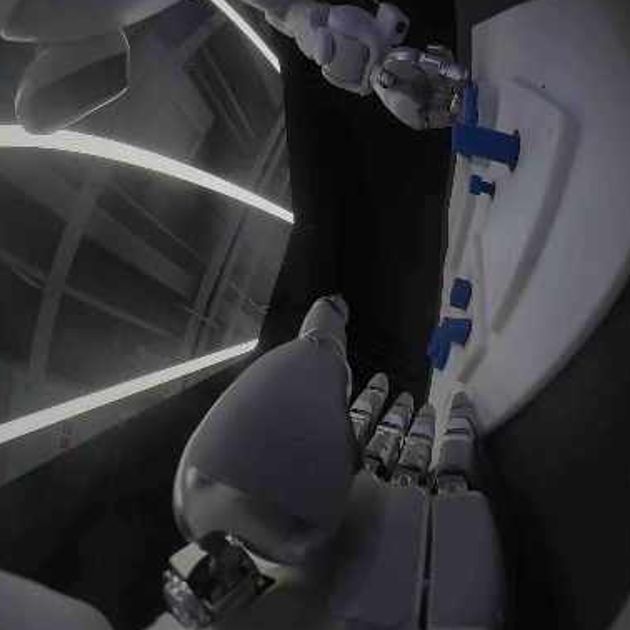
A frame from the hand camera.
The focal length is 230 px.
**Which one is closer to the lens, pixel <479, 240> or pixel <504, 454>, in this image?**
pixel <504, 454>

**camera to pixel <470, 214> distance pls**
roughly 8 inches

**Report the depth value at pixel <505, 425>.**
roughly 3 inches

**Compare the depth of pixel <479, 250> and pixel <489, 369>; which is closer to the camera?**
pixel <489, 369>

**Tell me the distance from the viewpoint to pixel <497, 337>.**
roughly 4 inches

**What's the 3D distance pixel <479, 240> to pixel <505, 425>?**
roughly 5 inches

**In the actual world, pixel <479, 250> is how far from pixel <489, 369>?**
roughly 3 inches

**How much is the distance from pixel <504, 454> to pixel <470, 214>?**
roughly 8 inches

